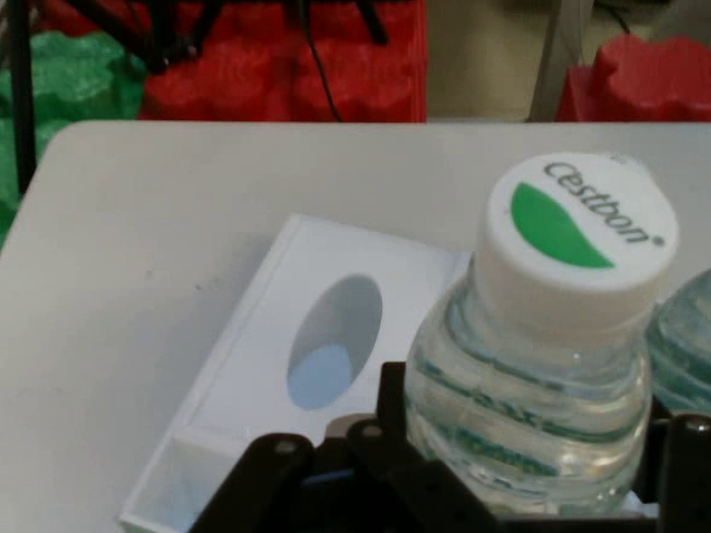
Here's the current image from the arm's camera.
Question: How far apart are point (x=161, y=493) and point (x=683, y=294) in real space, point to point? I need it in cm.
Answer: 24.0 cm

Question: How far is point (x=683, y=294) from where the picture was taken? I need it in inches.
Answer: 11.7 in

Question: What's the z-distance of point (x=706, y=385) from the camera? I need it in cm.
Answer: 29.3 cm

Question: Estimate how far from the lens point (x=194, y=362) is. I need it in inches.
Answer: 18.1 in

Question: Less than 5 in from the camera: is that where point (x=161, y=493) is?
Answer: no

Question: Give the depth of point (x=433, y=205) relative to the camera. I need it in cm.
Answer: 54.4 cm

